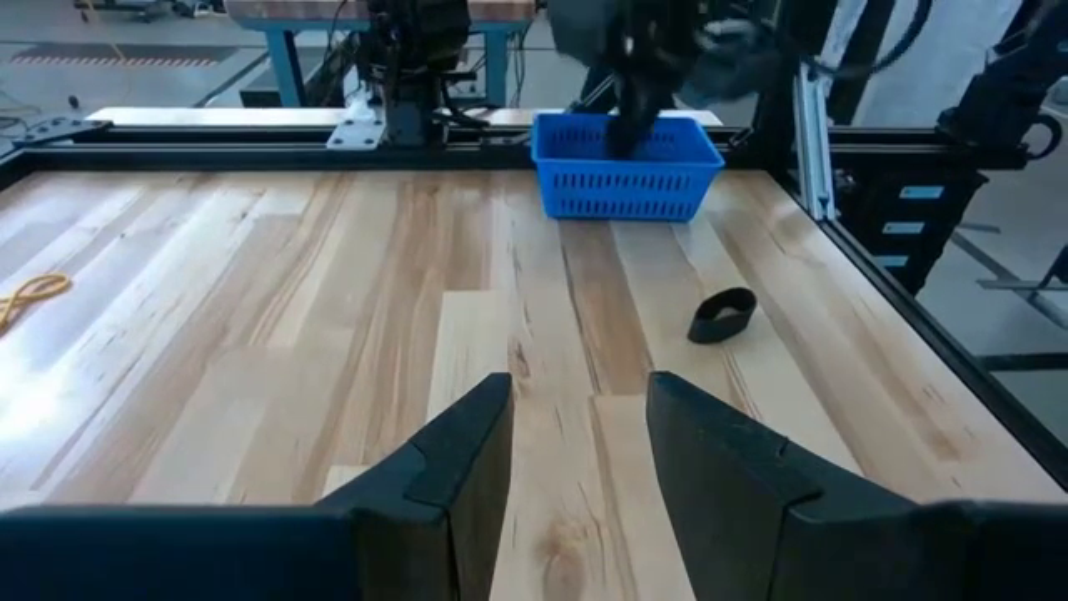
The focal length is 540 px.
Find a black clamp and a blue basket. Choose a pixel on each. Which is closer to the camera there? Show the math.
Black clamp: pixel (725, 311), depth ≈ 35.7 cm
Blue basket: pixel (651, 189), depth ≈ 43.7 cm
Compare the depths: 35.7 < 43.7
Answer: black clamp
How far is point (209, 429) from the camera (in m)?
0.279
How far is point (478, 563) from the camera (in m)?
0.073
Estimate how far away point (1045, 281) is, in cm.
177.2
